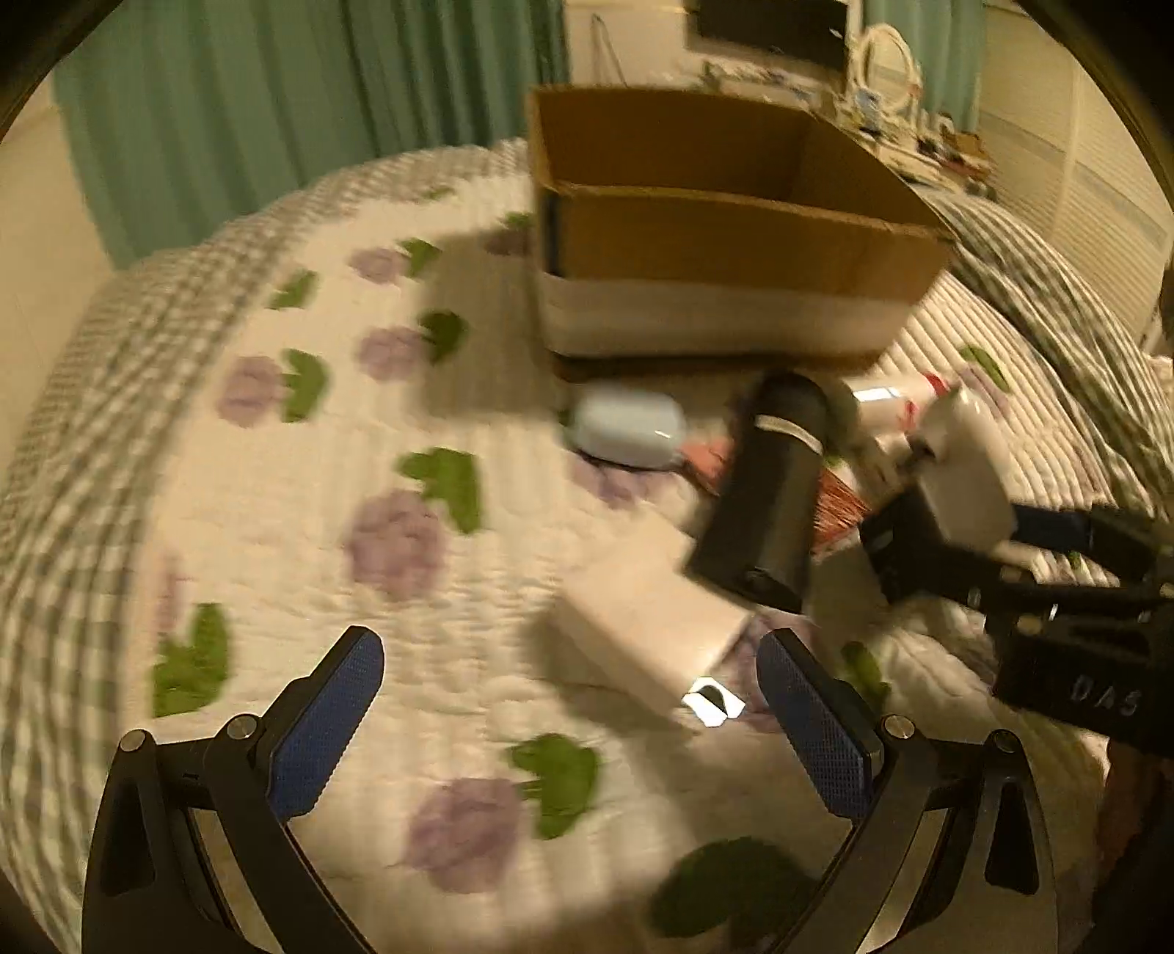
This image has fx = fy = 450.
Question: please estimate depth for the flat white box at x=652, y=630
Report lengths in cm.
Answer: About 12.8 centimetres

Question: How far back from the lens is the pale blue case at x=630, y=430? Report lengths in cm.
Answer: About 19.1 centimetres

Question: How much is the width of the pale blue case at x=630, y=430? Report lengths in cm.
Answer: About 5.3 centimetres

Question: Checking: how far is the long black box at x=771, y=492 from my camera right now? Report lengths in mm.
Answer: About 153 millimetres

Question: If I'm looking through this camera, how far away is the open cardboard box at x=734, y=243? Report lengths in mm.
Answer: About 151 millimetres

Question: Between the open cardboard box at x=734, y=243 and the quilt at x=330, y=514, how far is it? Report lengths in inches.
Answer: About 7.7 inches

